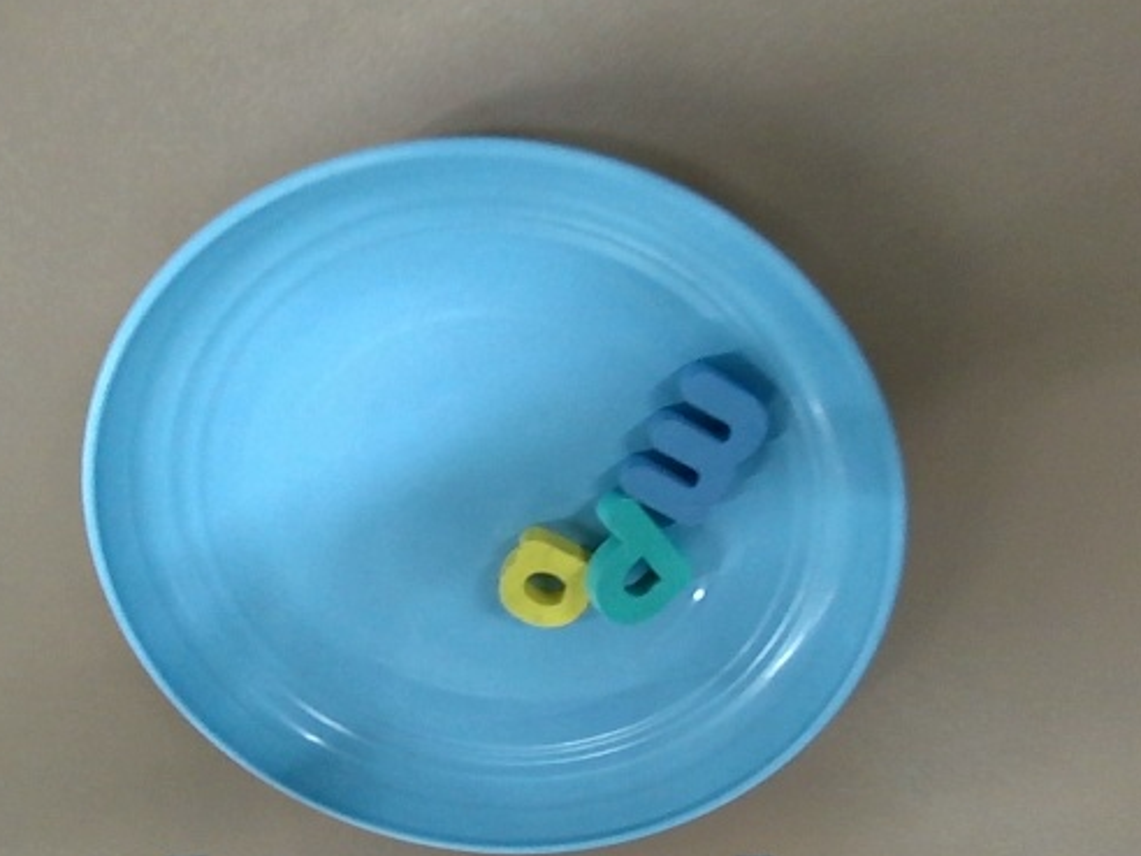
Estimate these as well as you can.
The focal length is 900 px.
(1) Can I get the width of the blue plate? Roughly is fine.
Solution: 19 cm
